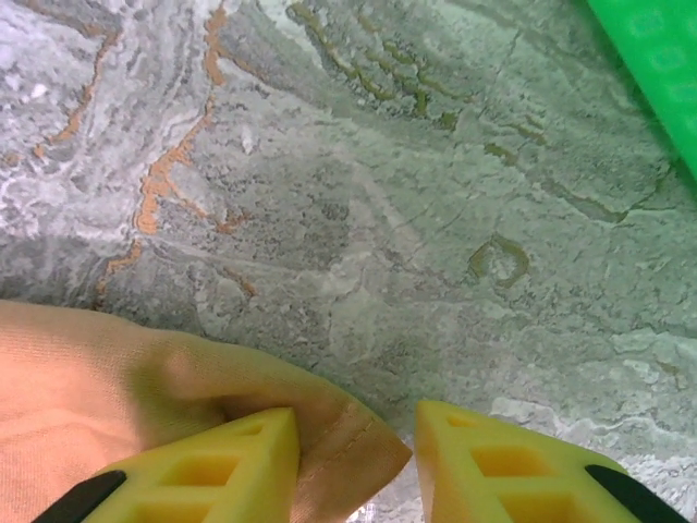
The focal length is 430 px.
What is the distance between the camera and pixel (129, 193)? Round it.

about 8 centimetres

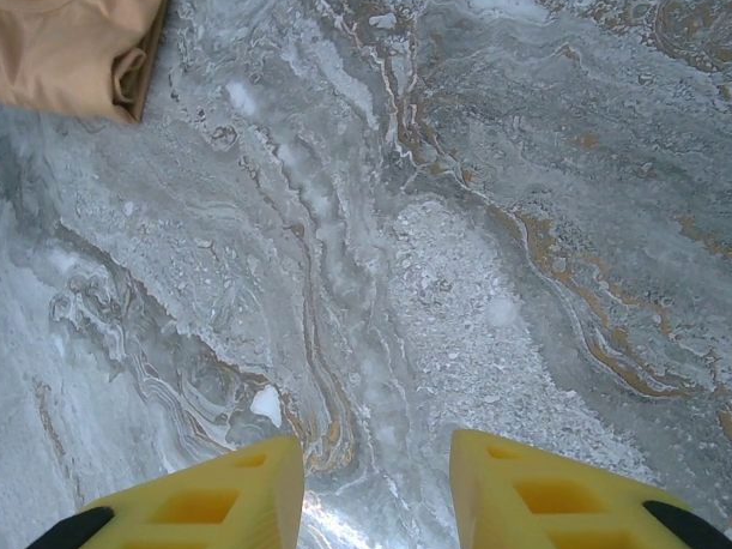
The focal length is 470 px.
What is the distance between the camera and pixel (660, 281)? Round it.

about 16 centimetres

